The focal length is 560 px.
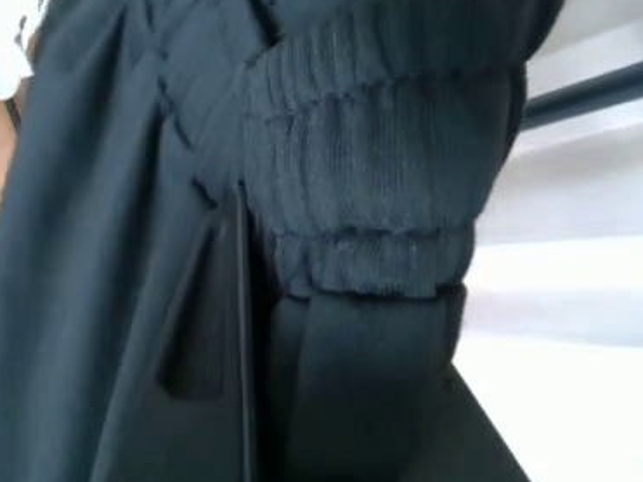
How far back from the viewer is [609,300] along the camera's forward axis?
2.614 feet

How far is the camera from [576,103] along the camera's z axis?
41.3 cm

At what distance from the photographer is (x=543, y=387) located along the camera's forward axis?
92.2 centimetres

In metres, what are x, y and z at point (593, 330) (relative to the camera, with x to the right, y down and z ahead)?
(0.374, 0.124, 0.828)

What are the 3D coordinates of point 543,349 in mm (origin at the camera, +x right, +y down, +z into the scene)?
(334, 166, 899)

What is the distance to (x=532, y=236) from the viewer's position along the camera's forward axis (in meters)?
0.853

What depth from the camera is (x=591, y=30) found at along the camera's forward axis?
70.4cm

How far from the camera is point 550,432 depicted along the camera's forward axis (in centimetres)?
94.3

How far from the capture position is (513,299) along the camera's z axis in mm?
913

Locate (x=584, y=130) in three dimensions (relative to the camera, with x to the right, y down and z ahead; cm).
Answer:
(32.7, -13.9, 75.0)

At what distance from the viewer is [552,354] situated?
891 mm

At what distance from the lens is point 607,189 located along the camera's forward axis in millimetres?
755
